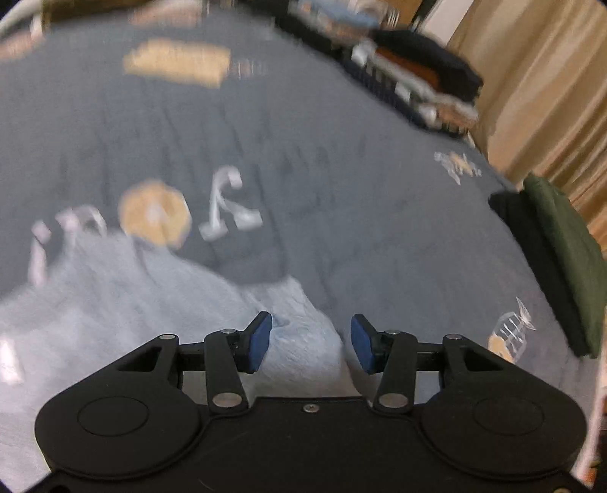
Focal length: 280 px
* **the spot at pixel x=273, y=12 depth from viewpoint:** 77.6cm
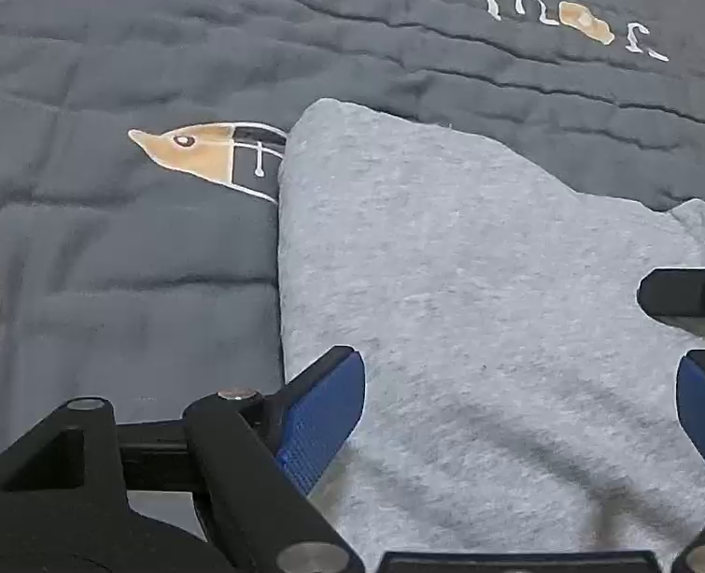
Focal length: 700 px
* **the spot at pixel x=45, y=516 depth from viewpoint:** 7.2cm
